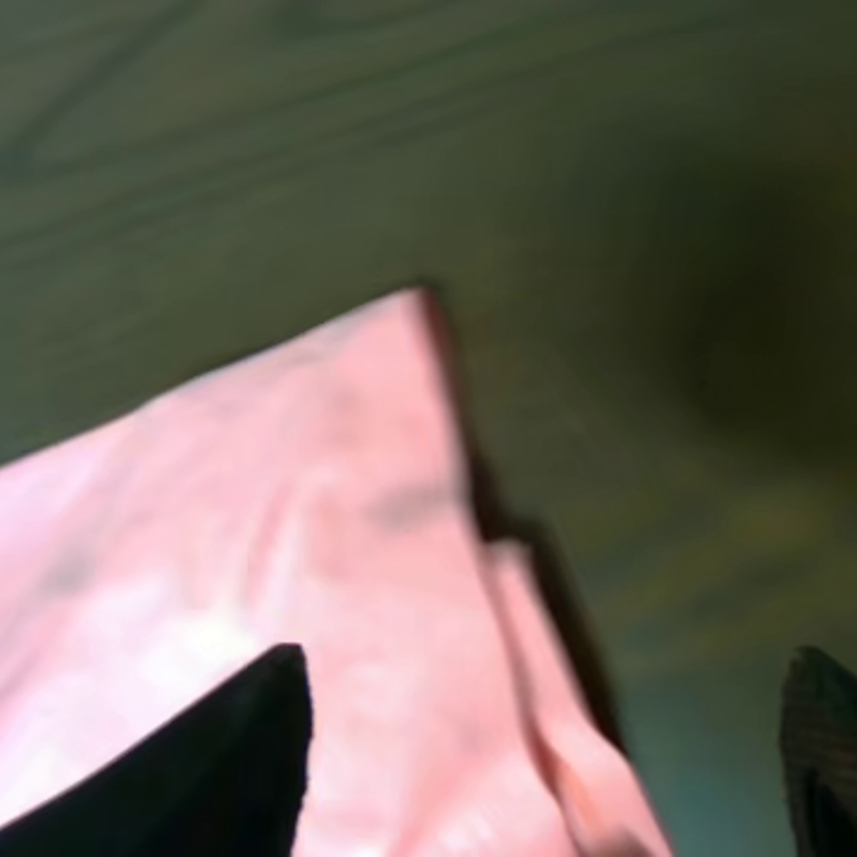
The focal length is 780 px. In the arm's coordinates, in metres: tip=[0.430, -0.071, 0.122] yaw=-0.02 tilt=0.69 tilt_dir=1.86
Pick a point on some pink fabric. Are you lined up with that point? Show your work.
Pink fabric: pixel (24, 615)
Where the gripper would land if lowered straight down: (656, 647)
Gap right in the picture ≈ -0.220 m
Gap up in the picture ≈ 0.006 m
Picture right, in the arm's axes = (cos(yaw), sin(yaw)) = (cos(-0.02), sin(-0.02)) = (1.000, -0.020)
Picture up, in the arm's axes = (-sin(yaw), cos(yaw)) = (0.020, 1.000)
Move = gap right * picture right + gap up * picture up = -0.220 * (1.000, -0.020) + 0.006 * (0.020, 1.000) = (-0.220, 0.010) m
Target = tip + move = (0.430, -0.071) + (-0.220, 0.010) = (0.210, -0.061) m
Distance to move = sqrt((-0.220)^2 + 0.010^2) = 0.220 m
Lined up (within 0.02 m)? 0.220 >= 0.02, so no
